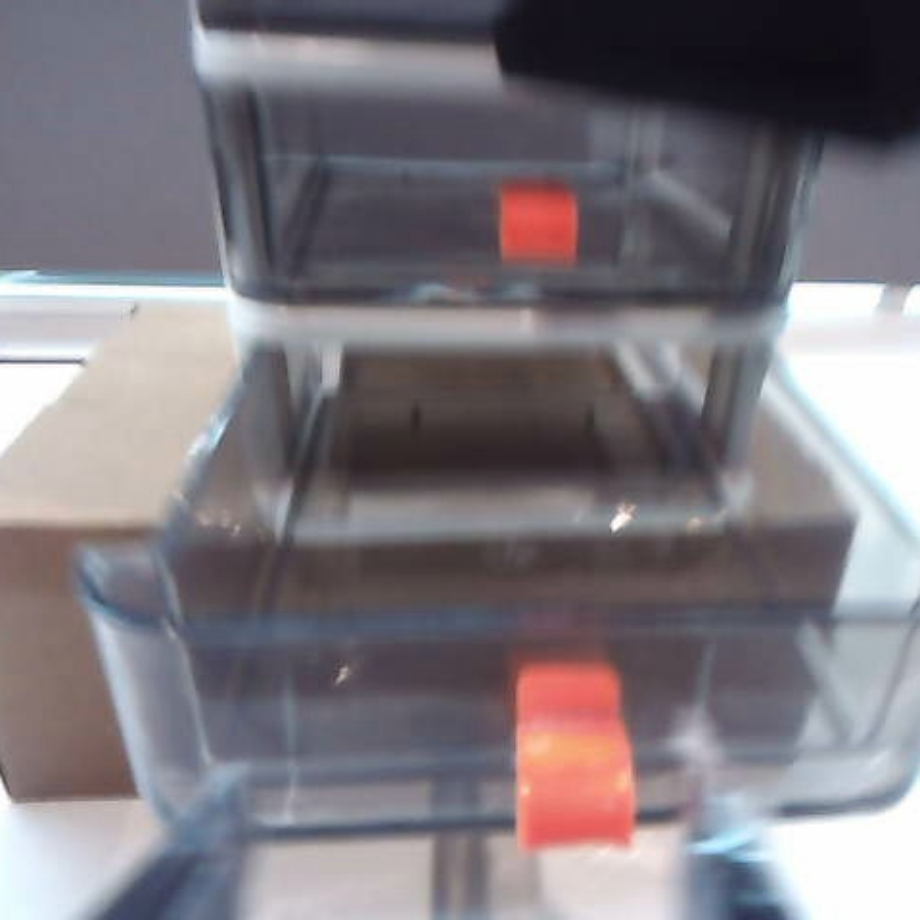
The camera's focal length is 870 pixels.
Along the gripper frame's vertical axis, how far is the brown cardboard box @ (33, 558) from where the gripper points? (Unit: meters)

down 0.043 m

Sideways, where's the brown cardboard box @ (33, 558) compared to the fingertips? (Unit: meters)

left 0.116 m

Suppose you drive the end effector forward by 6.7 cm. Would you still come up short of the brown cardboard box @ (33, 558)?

yes

